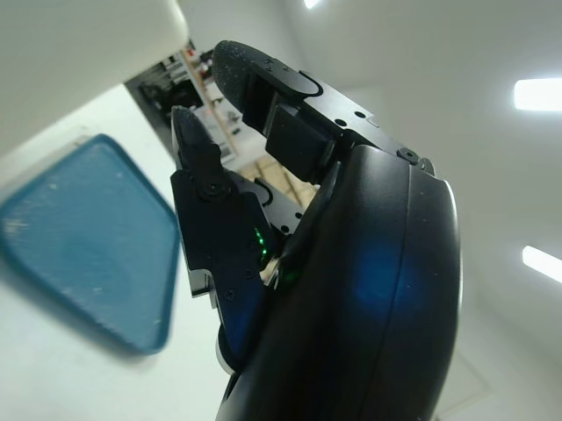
i need the depth for pixel 64,396
Answer: Around 6.0 inches.
i need the depth for pixel 90,287
Answer: Around 8.2 inches.
i need the depth for pixel 45,392
Answer: Around 5.7 inches.
